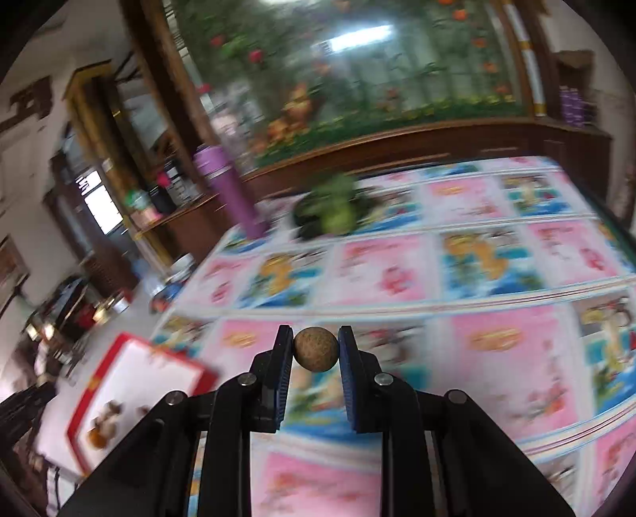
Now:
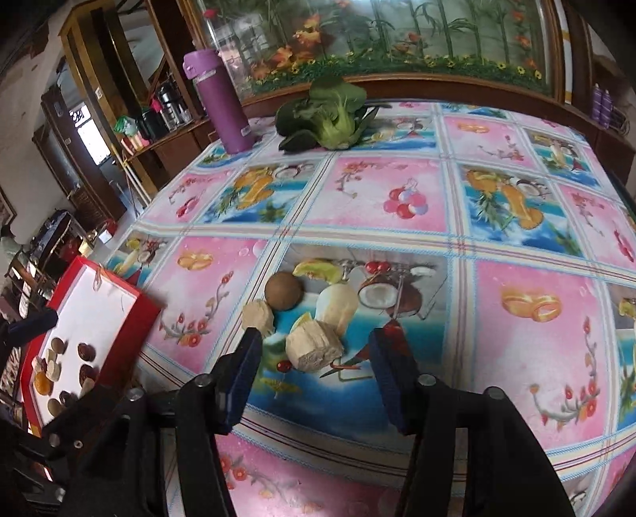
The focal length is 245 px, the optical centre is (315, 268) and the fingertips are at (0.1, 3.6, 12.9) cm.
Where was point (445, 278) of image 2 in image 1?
[428, 334]
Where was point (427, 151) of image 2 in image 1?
[413, 226]
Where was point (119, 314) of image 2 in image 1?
[176, 383]
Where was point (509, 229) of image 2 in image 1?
[478, 284]
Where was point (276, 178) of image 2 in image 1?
[294, 266]
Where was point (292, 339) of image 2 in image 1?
[328, 388]
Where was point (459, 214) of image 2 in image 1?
[437, 281]
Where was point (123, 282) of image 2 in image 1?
[173, 356]
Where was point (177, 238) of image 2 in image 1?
[219, 320]
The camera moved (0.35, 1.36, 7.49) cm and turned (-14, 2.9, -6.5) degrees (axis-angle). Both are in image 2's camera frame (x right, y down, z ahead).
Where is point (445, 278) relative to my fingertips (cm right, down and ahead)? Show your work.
In image 1: (428, 334)
Lens distortion: large, but it mostly cancels out here
Corrected for the turn = (428, 334) rotated by (14, -2.9, 6.5) degrees = (405, 283)
Disparity in x = 405 - 445 = -40 px
Pixels from centre = 405 - 315 = 90 px
Depth = (focal length * move right - pixels from centre * move ahead) / disparity = (245 * 0.35 - 90 * 7.49) / (-40) = (85.75 - 674.1) / (-40) = -588.35 / (-40) = 14.7 cm
Right of the camera: about 8.7 cm
Down from the camera: about 0.7 cm
Offset = (right, down, depth) - fingertips = (8.7, 0.7, 14.7) - (0.1, 3.6, 12.9) = (8.6, -2.9, 1.8) cm
Between the fingers? no
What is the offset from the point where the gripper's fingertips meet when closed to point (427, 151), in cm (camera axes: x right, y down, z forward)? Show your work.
In image 1: (413, 226)
Lens distortion: too large to triangulate
Depth by eye: about 25.2 cm
Right of the camera: about 13.7 cm
Down from the camera: about -14.3 cm
Offset = (right, down, depth) - fingertips = (13.7, -14.3, 25.2) - (0.1, 3.6, 12.9) = (13.6, -17.9, 12.3) cm
Between the fingers? no
